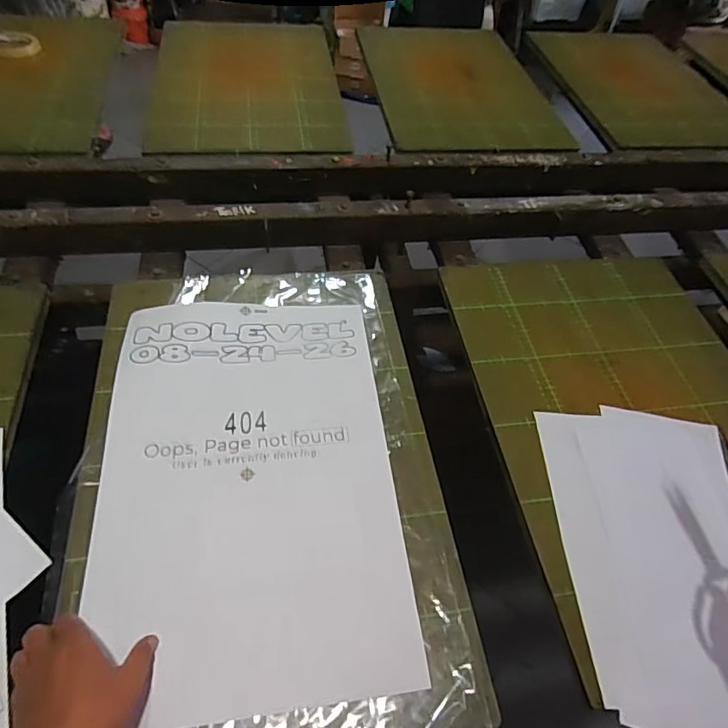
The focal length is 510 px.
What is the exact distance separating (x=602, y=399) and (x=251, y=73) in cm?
99.6

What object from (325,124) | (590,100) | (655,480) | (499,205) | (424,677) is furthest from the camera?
(590,100)

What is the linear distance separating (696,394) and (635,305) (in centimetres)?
16.0

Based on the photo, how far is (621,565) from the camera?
0.558 m

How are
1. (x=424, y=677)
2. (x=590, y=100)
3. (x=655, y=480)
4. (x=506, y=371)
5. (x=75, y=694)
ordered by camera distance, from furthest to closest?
(x=590, y=100) → (x=506, y=371) → (x=655, y=480) → (x=424, y=677) → (x=75, y=694)

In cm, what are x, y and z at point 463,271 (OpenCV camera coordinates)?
(15.6, -14.5, 80.7)

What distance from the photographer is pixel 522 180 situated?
0.943m

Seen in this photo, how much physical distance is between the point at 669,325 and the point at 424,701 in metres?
0.619

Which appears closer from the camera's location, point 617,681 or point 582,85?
point 617,681

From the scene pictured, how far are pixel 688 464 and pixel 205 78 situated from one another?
1.152 meters

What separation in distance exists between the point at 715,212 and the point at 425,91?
2.137 feet

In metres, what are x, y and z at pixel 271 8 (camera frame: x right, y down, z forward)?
(-0.419, -1.612, 2.328)

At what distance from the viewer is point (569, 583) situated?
1.774ft

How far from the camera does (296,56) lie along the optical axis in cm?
119.4

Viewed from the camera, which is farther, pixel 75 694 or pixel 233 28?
pixel 233 28

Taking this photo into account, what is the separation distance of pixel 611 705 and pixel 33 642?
1.688 ft

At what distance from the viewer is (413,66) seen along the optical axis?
4.070 feet

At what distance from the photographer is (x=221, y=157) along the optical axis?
883 mm

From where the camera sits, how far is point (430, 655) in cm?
48.7

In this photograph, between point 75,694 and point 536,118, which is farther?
point 536,118

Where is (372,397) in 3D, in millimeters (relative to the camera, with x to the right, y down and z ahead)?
(11, 43, 656)

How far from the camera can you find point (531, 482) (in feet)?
1.972

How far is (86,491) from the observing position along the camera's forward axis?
55.1 centimetres
